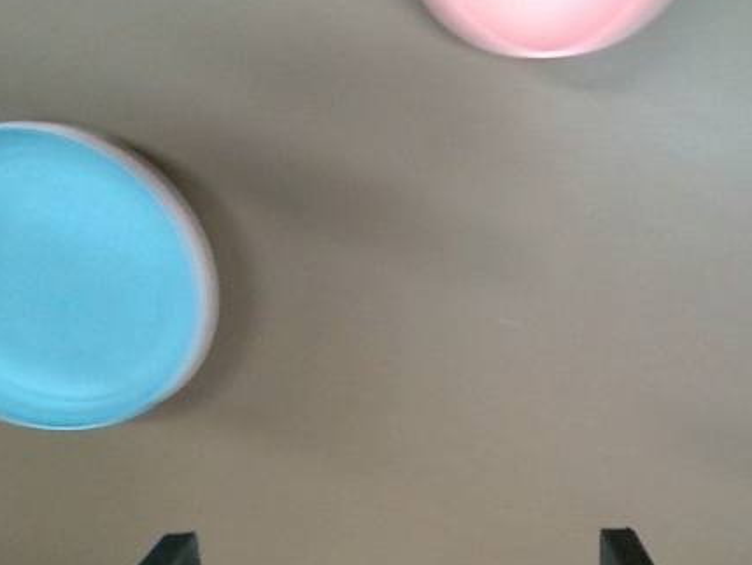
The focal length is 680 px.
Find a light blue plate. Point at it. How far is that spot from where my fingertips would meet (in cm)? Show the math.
Where the fingertips would meet: pixel (403, 539), depth ≈ 16.4 cm
Light blue plate: pixel (51, 288), depth ≈ 46.2 cm
Forward = object depth - fingertip depth = 46.2 - 16.4 = 29.8 cm
Right of the fingertips ≈ -26.1 cm
Down from the fingertips ≈ -6.2 cm
Total distance = sqrt(forward^2 + right^2 + down^2) = sqrt(29.8^2 + (-26.1)^2 + (-6.2)^2) = 40.1 cm
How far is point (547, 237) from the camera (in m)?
0.44
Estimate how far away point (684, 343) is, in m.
0.45
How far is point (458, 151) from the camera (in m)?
0.42
